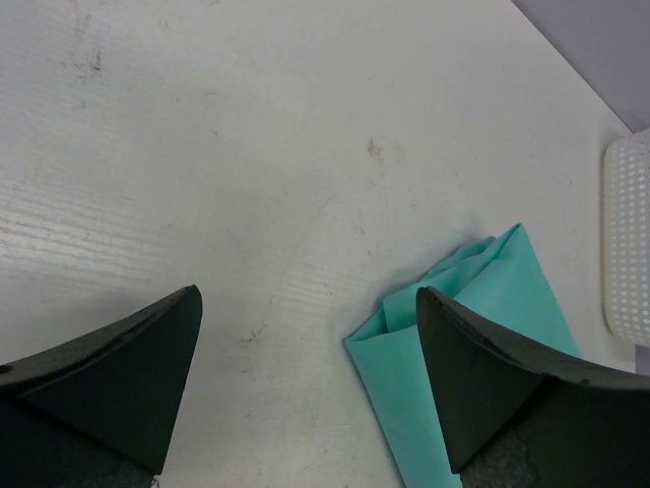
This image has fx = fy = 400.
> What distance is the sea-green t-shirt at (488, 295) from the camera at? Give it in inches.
around 11.9 inches
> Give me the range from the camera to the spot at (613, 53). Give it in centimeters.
around 53.9 centimeters
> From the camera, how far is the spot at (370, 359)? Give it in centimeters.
around 26.6 centimeters
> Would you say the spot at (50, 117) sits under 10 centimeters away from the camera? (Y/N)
N
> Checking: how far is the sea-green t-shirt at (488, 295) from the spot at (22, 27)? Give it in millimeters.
around 320 millimeters
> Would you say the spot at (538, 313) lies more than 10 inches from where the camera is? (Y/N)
Y
